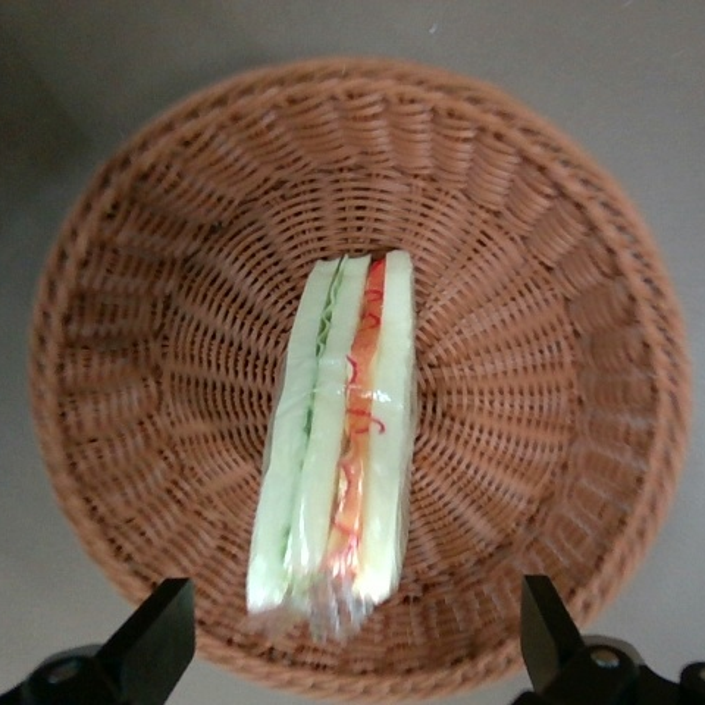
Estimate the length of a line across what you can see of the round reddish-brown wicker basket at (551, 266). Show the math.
True span ≈ 28.7 cm
Edge pixels: (94, 179), (626, 578)
Span in pixels = √((626 - 94)² + (578 - 179)²) = 665 px
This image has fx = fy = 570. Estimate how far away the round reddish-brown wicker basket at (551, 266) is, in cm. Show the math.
Distance = focal length · true span / span in pixels = 570 · 28.7 / 665 = 24.6 cm
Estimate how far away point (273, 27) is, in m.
0.275
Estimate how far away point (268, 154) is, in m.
0.256
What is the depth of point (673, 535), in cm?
31.2
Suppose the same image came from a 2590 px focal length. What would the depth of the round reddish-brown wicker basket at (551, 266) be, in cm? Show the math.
Distance = focal length · true span / span in pixels = 2590 · 28.7 / 665 = 111.8 cm
